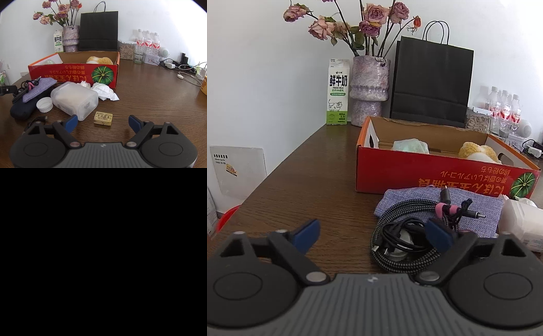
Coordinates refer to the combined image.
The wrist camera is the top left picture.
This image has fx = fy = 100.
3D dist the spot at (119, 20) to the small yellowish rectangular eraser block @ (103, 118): 68.7 cm
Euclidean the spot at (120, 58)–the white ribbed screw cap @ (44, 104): 53.6 cm
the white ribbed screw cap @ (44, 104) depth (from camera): 18.6 cm
